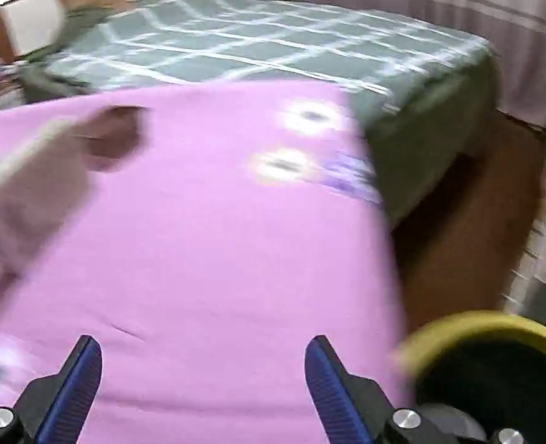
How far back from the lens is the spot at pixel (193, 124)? 38.7 centimeters.
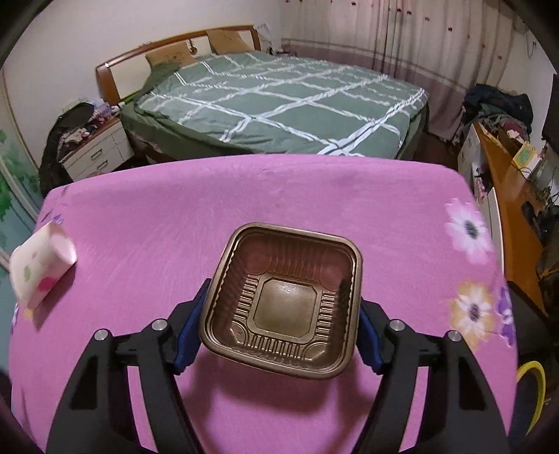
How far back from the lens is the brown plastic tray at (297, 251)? 10.5 centimeters.
